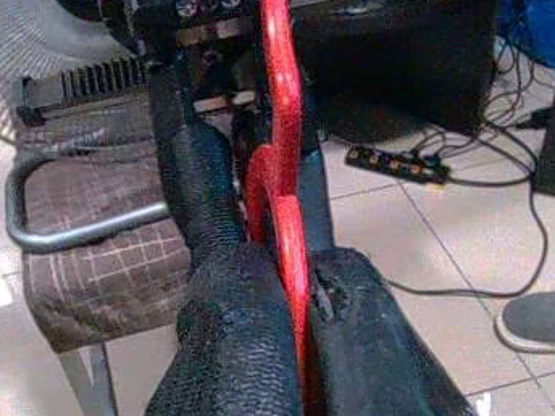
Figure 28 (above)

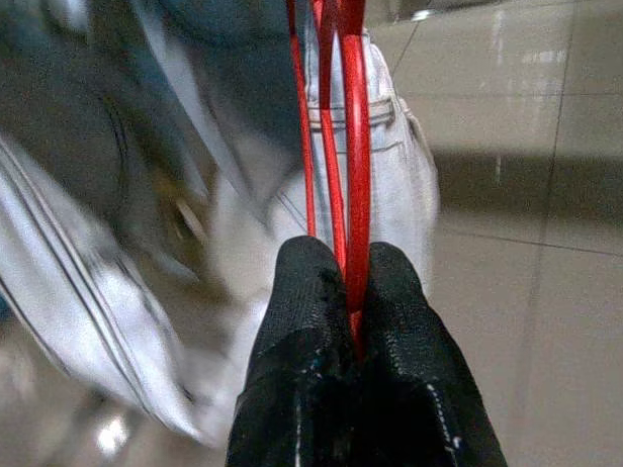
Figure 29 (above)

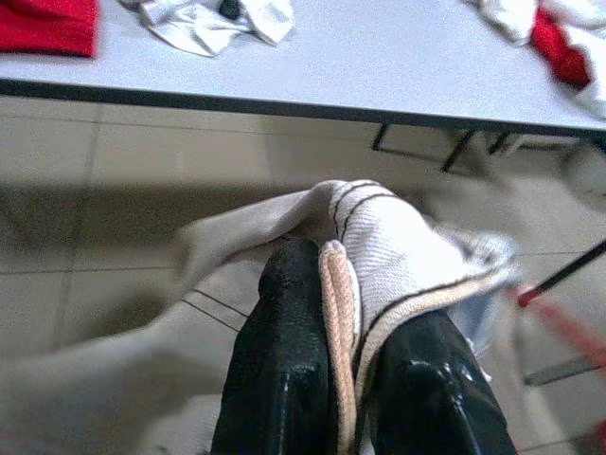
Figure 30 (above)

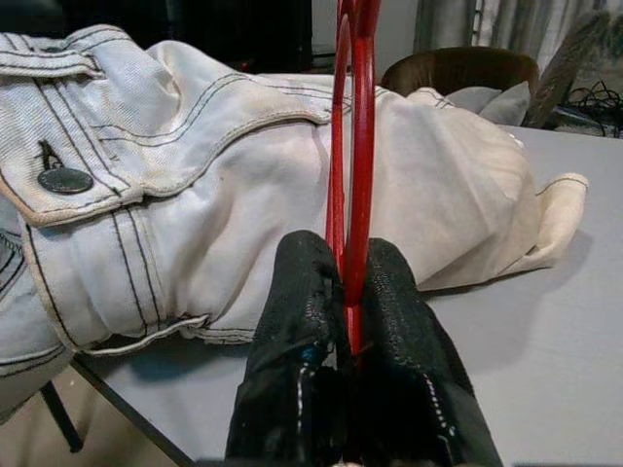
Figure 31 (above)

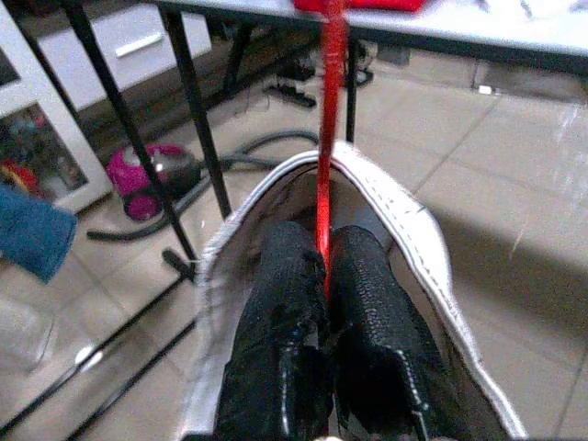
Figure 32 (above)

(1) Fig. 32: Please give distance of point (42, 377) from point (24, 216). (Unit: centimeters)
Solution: 62.0
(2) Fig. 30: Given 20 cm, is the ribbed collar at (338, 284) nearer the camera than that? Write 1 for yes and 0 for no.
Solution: 1
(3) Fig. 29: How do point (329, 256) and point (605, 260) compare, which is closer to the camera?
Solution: point (329, 256)
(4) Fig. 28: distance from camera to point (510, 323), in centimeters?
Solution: 118.8
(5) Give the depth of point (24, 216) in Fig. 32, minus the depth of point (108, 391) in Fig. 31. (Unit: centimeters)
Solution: 25.3
